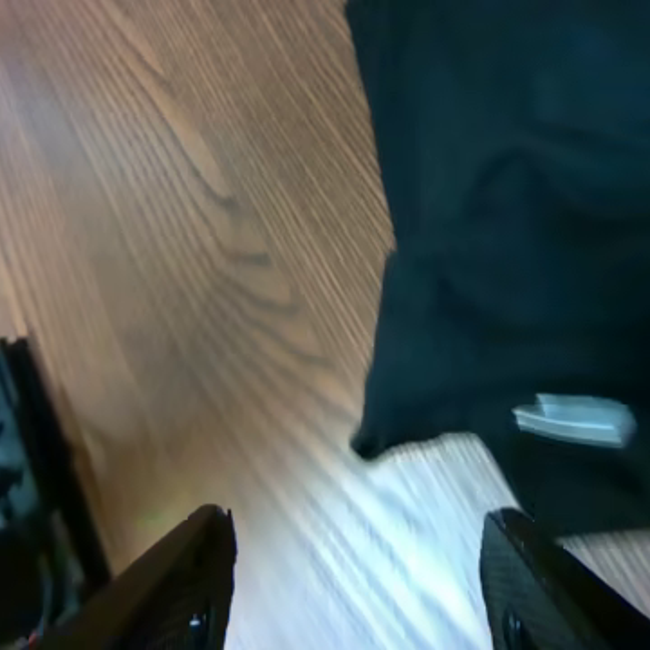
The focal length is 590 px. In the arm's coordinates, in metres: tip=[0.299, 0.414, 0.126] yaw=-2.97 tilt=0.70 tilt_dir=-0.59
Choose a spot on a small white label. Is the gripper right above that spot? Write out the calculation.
Small white label: pixel (573, 419)
Spot straight below the gripper: (550, 432)
Gap right in the image ≈ 0.008 m
Gap up in the image ≈ 0.005 m
Image right, in the arm's axes = (cos(yaw), sin(yaw)) = (cos(-2.97), sin(-2.97)) = (-0.985, -0.171)
Image up, in the arm's axes = (-sin(yaw), cos(yaw)) = (0.171, -0.985)
Move = gap right * image right + gap up * image up = 0.008 * (-0.985, -0.171) + 0.005 * (0.171, -0.985) = (-0.007, -0.006) m
New position = tip + move = (0.299, 0.414) + (-0.007, -0.006) = (0.292, 0.408) m
Distance to move = sqrt((-0.007)^2 + (-0.006)^2) = 0.009 m
Lined up (within 0.02 m)? 0.009 < 0.02, so yes
